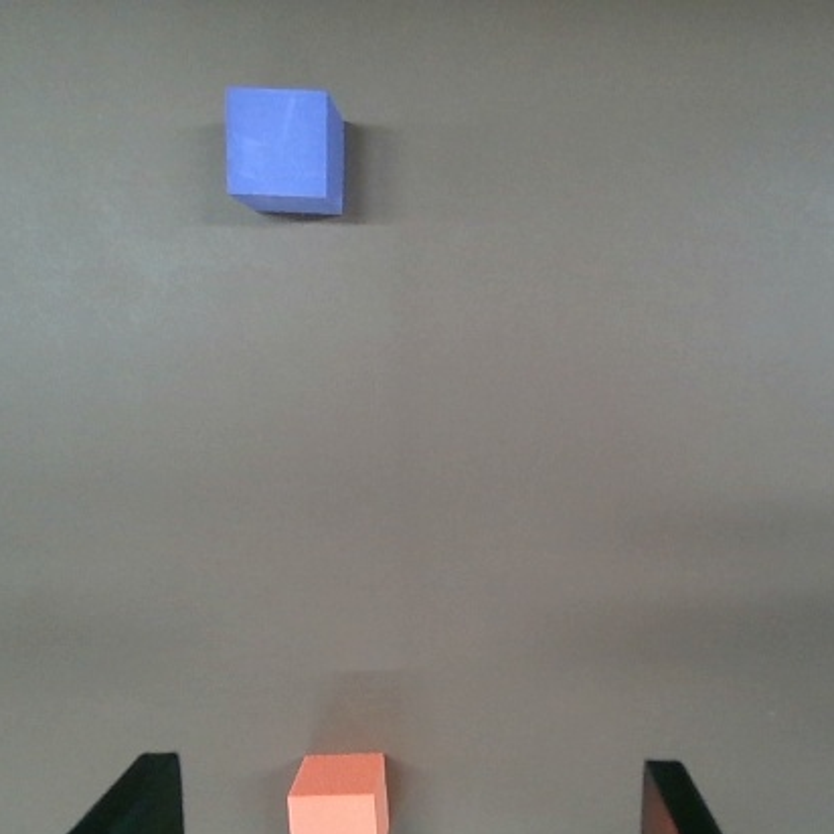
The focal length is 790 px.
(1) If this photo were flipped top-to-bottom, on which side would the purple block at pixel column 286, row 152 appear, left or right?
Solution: left
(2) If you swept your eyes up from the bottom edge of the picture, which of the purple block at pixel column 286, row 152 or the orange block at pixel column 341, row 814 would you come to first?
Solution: the orange block
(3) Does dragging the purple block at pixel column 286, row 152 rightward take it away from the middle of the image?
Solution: no
